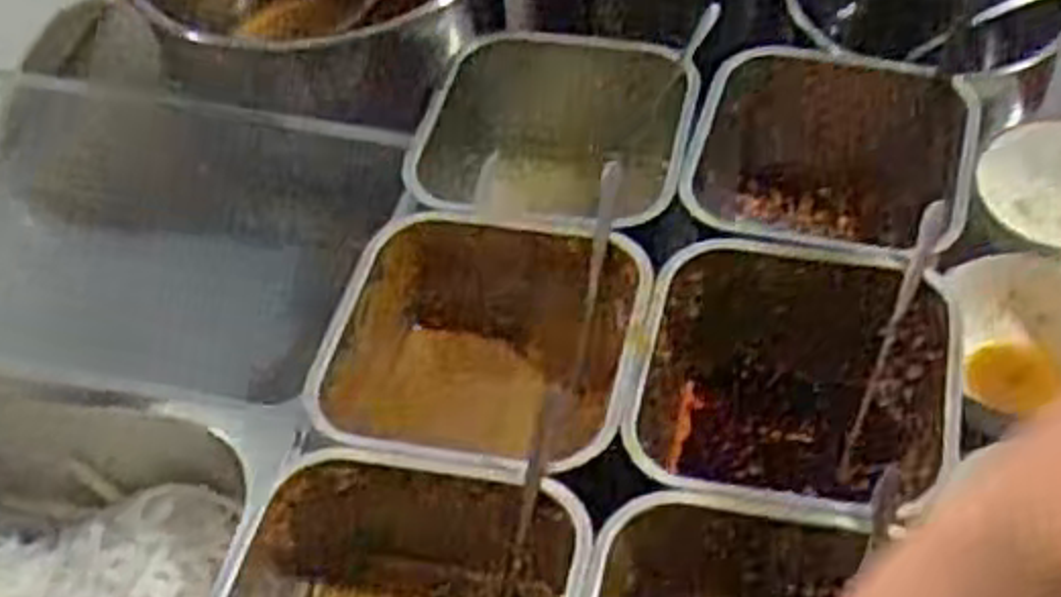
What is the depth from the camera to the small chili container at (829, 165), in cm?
81.8
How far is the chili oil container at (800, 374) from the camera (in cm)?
70.0
